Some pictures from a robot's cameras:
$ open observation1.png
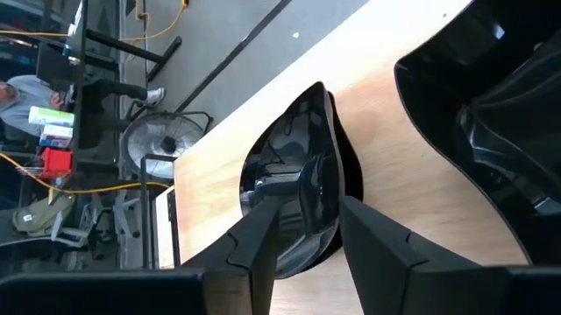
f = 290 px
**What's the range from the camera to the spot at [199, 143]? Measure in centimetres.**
approximately 28.2 centimeters

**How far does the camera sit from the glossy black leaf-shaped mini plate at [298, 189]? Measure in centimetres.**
approximately 14.4 centimeters

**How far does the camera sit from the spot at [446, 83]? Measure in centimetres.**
approximately 10.5 centimeters

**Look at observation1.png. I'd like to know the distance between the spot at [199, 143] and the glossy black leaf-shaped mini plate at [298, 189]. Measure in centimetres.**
approximately 16.8 centimeters

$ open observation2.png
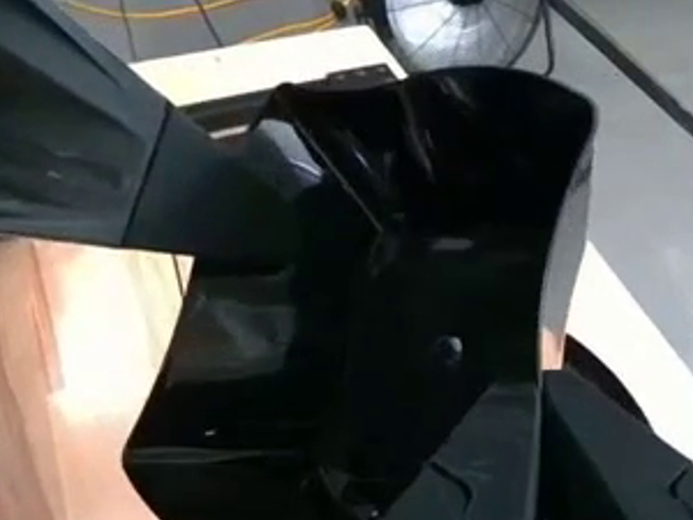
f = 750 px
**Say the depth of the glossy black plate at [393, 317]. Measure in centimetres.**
approximately 15.1 centimeters

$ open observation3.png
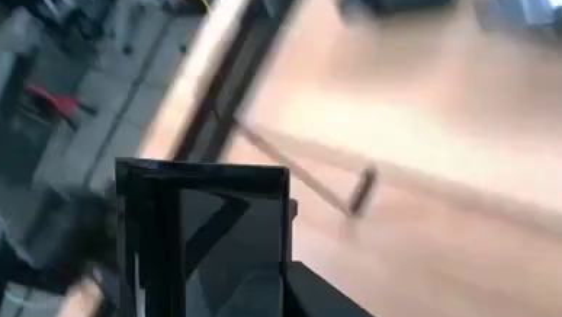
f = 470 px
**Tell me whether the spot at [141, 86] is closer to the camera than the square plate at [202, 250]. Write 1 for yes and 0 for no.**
0

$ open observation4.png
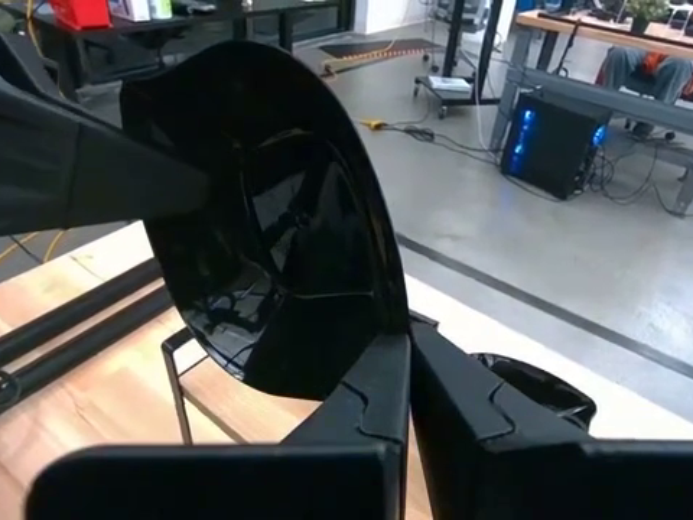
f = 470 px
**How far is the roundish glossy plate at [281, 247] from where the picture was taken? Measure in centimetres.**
approximately 13.8 centimeters

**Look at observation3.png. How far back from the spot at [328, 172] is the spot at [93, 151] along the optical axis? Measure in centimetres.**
approximately 236.9 centimeters

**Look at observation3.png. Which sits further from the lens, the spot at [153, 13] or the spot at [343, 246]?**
the spot at [153, 13]

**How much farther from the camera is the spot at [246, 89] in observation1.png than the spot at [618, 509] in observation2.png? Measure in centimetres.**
191.8 centimeters

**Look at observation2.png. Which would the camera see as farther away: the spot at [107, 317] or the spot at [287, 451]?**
the spot at [107, 317]

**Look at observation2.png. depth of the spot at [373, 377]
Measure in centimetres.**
approximately 14.8 centimeters

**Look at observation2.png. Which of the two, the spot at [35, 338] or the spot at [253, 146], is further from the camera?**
the spot at [35, 338]

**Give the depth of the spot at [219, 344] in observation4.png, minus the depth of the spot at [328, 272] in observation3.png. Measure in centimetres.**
-24.6 centimeters

